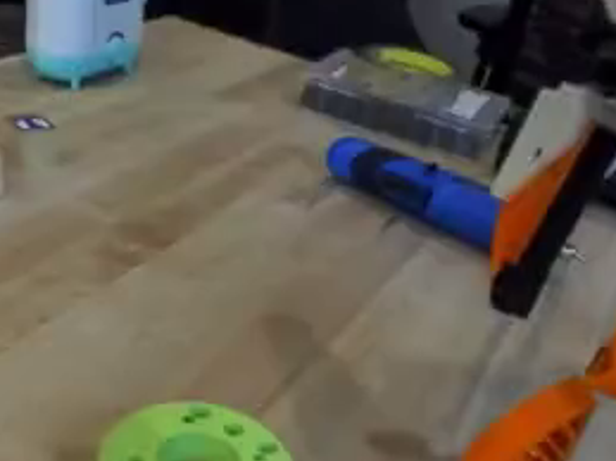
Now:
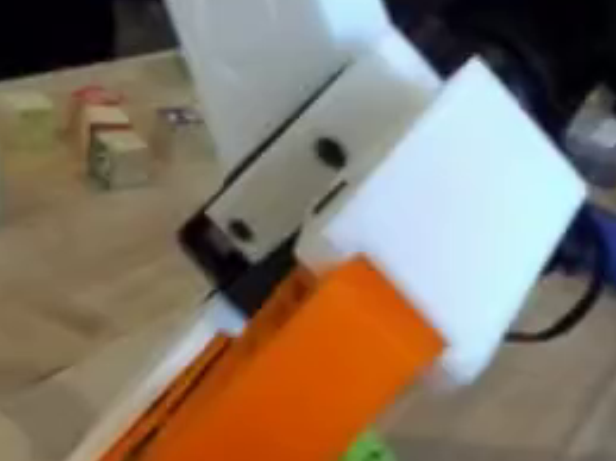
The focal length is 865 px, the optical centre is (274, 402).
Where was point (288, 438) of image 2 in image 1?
moved
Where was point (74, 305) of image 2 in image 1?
out of view
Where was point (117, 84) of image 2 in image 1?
out of view
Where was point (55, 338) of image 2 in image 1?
out of view
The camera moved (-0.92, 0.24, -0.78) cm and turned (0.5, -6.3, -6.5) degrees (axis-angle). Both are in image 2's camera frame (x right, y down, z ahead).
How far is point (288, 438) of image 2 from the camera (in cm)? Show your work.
Same point in image 1: it moved, so can't triangulate
Estimated depth ≈ 11.0 cm
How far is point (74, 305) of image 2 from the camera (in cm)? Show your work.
Same point in image 1: out of view, so can't triangulate
Estimated depth ≈ 48.5 cm
